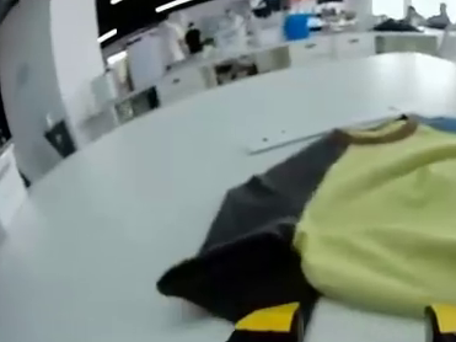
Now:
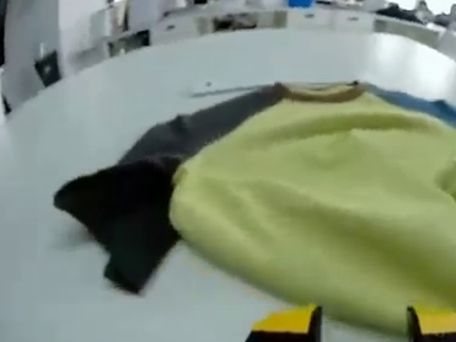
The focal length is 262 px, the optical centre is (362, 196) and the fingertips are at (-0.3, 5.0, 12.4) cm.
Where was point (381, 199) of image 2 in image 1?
out of view
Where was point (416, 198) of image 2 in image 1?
out of view
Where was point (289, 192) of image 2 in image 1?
[408, 235]
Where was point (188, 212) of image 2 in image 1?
[327, 271]
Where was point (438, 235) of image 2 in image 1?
out of view
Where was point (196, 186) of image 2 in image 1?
[321, 246]
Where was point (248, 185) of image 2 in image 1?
[368, 234]
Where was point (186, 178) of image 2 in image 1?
[308, 241]
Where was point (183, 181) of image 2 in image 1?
[307, 244]
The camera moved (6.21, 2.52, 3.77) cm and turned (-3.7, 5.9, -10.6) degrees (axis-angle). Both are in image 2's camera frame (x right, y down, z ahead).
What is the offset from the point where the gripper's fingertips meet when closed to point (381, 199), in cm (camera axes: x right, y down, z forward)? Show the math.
Same point in image 1: out of view, so can't triangulate
Depth by eye ≈ 18.0 cm
Right of the camera = (x - centre x) * depth / focal length = (381 - 362) * 18.0 / 262 = 1.3 cm
Down from the camera = (y - centre y) * depth / focal length = (199 - 196) * 18.0 / 262 = 0.2 cm
From the fingertips = (right, down, depth) - fingertips = (1.3, 0.2, 18.0) - (-0.3, 5.0, 12.4) = (1.6, -4.8, 5.6) cm
Between the fingers? no
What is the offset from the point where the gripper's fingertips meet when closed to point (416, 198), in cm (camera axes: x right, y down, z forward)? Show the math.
Same point in image 1: out of view, so can't triangulate
Depth by eye ≈ 17.9 cm
Right of the camera = (x - centre x) * depth / focal length = (416 - 362) * 17.9 / 262 = 3.7 cm
Down from the camera = (y - centre y) * depth / focal length = (198 - 196) * 17.9 / 262 = 0.1 cm
From the fingertips = (right, down, depth) - fingertips = (3.7, 0.1, 17.9) - (-0.3, 5.0, 12.4) = (4.0, -4.9, 5.5) cm
Between the fingers? no
